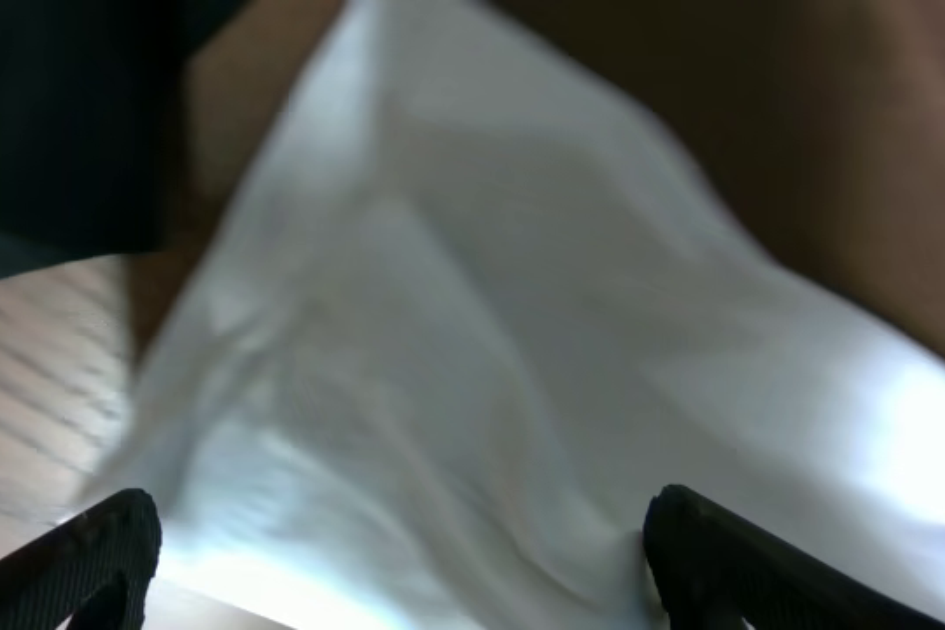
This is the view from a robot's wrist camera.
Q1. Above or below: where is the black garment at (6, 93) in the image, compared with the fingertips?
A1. The black garment at (6, 93) appears above the fingertips in the image.

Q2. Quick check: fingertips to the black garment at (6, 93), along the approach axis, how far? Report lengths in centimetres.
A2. I'd say 1.2 centimetres.

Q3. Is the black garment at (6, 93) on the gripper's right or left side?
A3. Hmm, left.

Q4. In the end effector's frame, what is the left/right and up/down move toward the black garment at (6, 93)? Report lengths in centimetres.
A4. The gripper should go 5.4 centimetres to the left and 6.6 centimetres up.

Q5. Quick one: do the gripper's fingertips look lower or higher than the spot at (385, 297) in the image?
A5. The gripper's fingertips are lower in the image.

